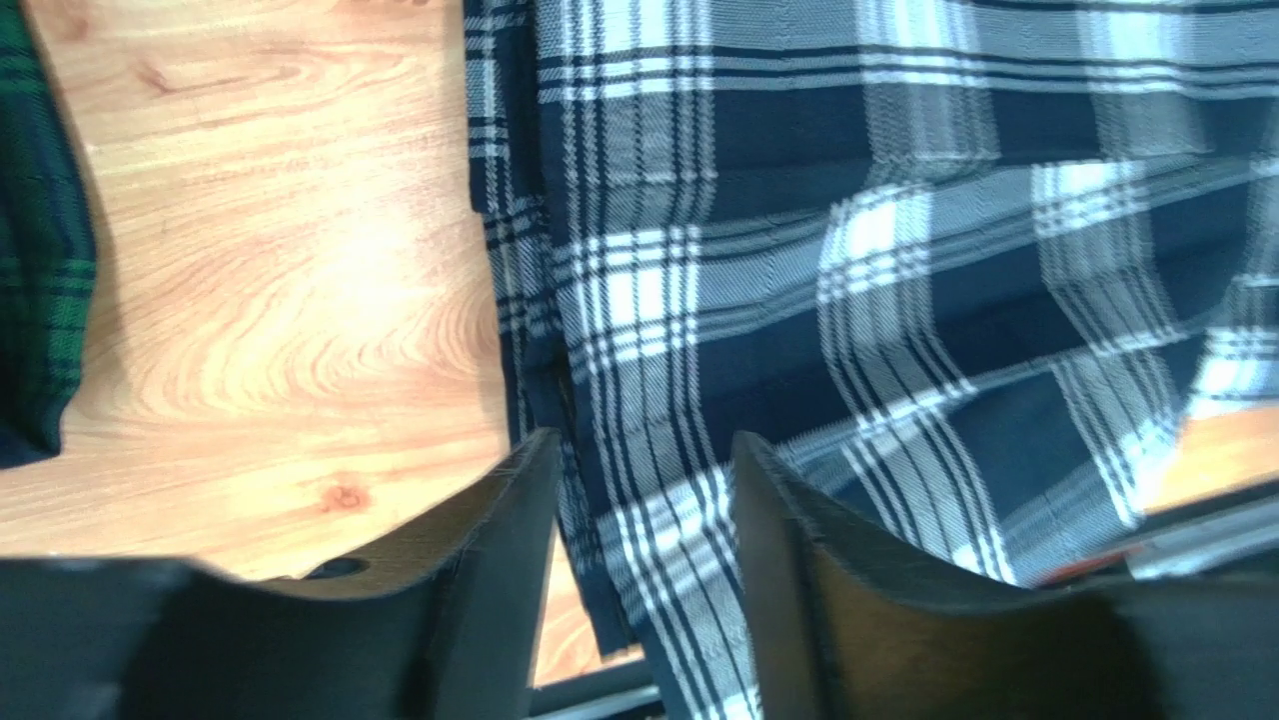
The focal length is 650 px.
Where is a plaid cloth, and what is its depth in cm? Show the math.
Location: (46, 231)
Edges: (47, 81), (47, 456)
Size in pixels = 456 - 81 = 375 px
Actual size ≈ 10.1 cm
Depth = focal length * actual size / size in pixels = 650 * 10.1 / 375 = 17.5 cm
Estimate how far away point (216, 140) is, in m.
0.185
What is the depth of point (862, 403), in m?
0.222
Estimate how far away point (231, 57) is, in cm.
17.9
